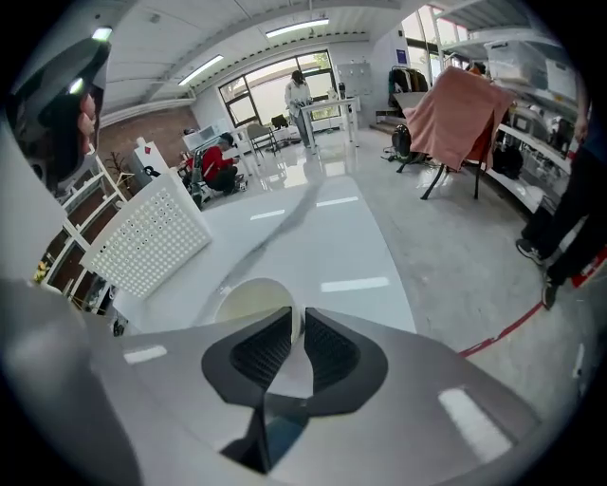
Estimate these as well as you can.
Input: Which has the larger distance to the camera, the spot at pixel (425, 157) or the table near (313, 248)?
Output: The spot at pixel (425, 157)
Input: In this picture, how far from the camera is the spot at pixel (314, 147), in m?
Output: Around 2.220 m
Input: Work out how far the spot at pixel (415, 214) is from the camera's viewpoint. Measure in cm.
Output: Around 79.3 cm
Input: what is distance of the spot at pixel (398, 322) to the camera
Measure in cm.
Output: Around 15.1 cm
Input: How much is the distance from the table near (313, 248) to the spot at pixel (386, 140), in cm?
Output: Around 288.8 cm
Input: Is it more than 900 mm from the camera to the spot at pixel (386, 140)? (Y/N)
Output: Y
